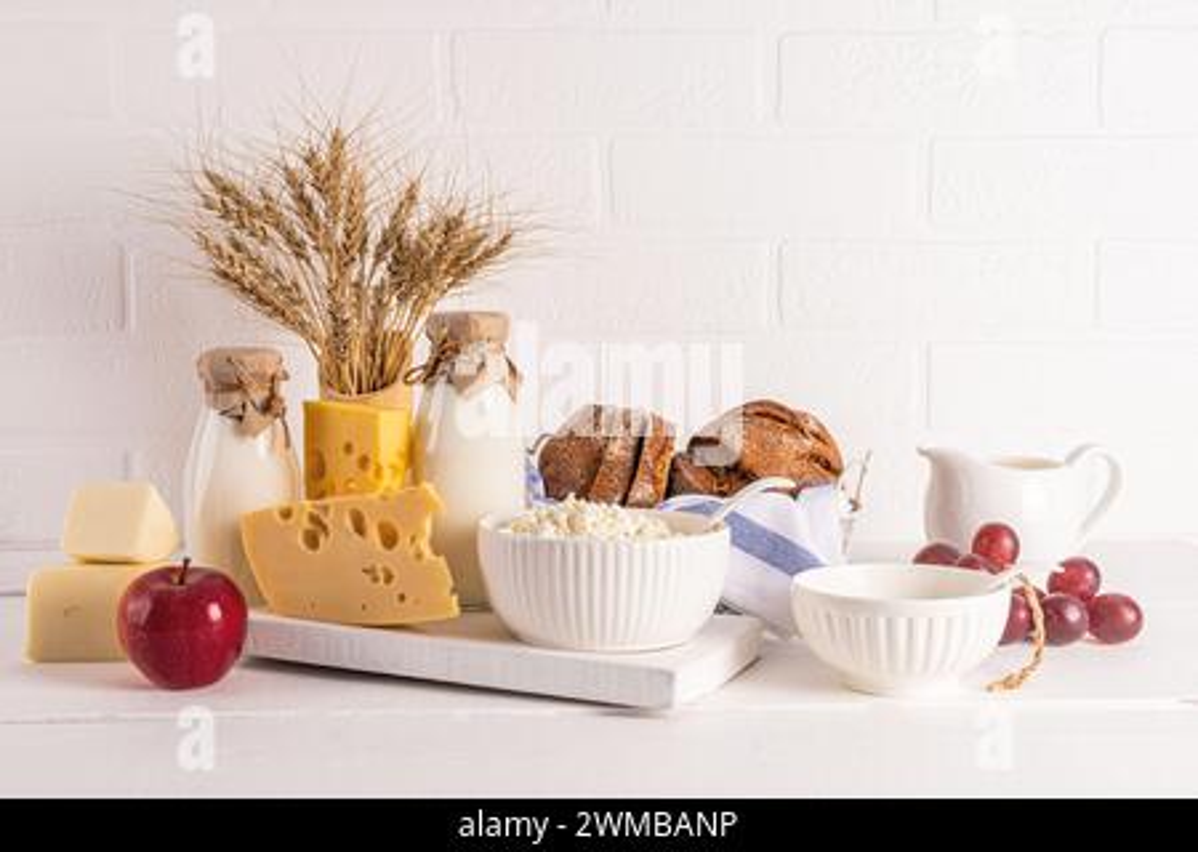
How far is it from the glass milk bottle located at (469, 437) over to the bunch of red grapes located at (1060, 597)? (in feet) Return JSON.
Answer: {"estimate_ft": 1.2}
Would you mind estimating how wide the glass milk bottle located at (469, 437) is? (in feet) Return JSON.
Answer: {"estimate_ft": 0.2}
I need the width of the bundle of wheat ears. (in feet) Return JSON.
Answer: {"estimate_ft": 0.6}
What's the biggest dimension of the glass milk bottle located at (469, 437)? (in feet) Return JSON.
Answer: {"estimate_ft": 0.6}
